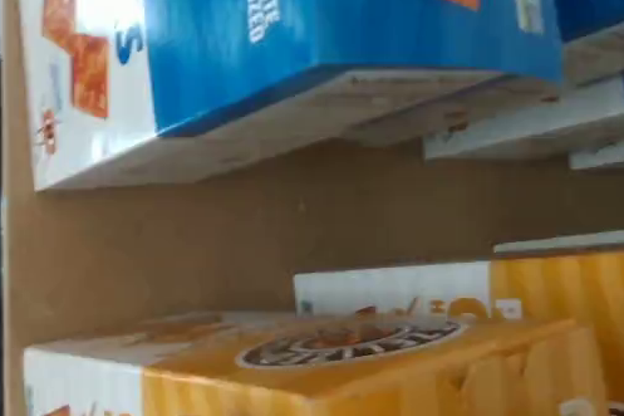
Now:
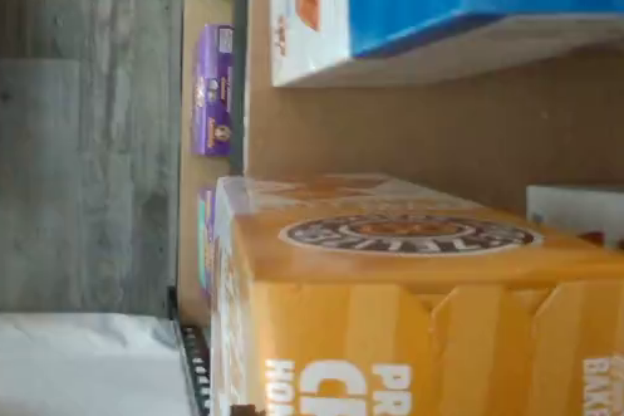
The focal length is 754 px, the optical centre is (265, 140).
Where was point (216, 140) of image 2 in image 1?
out of view
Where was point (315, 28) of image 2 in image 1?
[103, 115]
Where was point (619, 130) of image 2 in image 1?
[364, 216]
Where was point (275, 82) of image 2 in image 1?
[39, 185]
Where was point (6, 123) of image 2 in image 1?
out of view
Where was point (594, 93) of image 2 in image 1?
[340, 184]
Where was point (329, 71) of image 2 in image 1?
[118, 160]
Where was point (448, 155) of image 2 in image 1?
[221, 251]
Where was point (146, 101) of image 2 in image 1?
out of view
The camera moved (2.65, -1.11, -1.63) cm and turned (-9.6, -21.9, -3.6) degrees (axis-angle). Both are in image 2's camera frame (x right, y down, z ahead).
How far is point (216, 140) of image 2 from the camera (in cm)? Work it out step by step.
In image 1: out of view, so can't triangulate
Depth ≈ 80.1 cm
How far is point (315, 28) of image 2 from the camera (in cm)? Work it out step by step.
In image 1: (103, 115)
Lens distortion: small
Without the rotation = (103, 115) rotated by (9.6, 21.9, 3.6) degrees = (401, -15)
Disparity in x = 401 − 315 = 86 px
Pixels from centre = 401 − 265 = 136 px
Depth = (focal length × move right − pixels from centre × move ahead) ÷ disparity = (754 × 2.65 − 136 × (-1.63)) ÷ 86 = (1998.1 − (-221.68)) ÷ 86 = 2219.78 ÷ 86 = 25.8 cm
